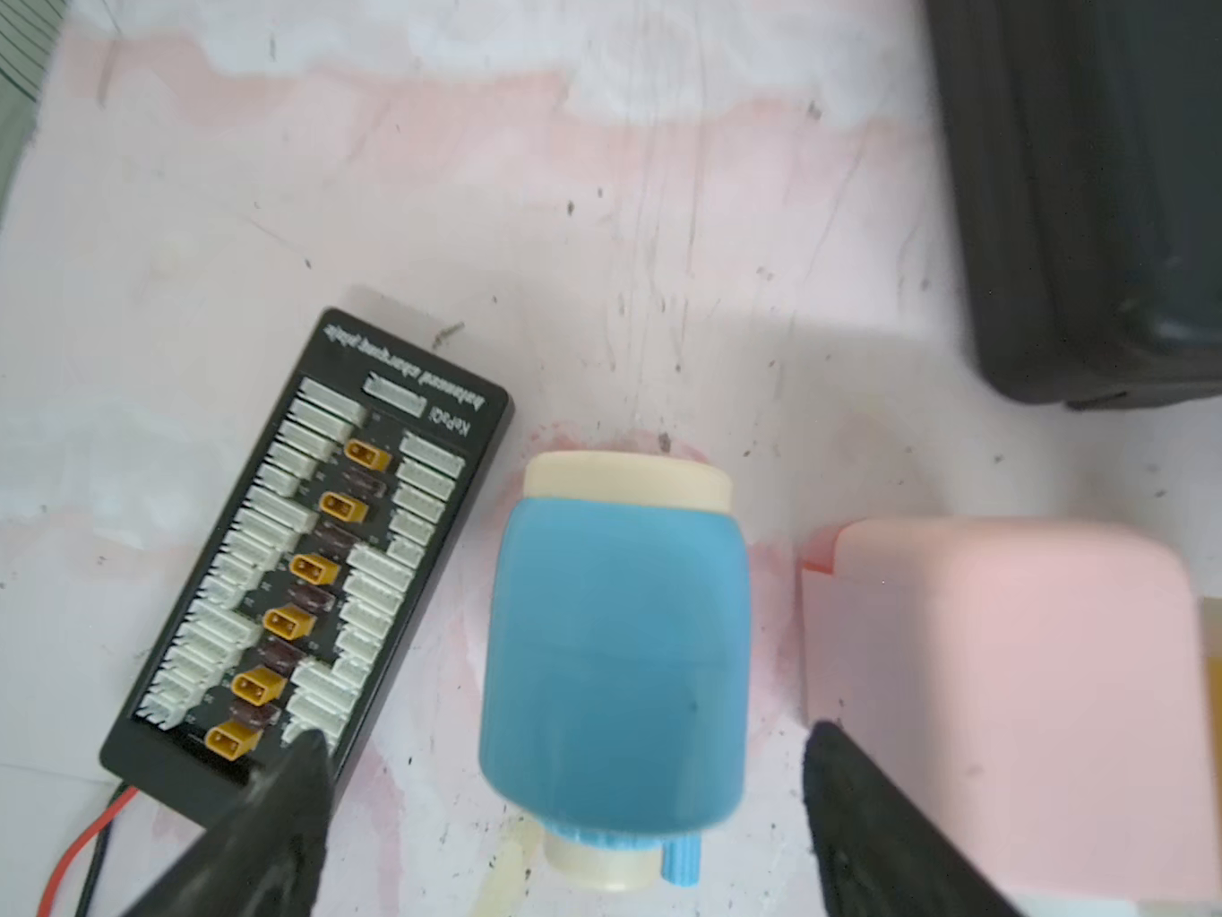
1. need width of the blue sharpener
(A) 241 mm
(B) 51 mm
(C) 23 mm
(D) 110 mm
B
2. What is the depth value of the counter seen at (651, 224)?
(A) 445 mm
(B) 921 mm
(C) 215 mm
C
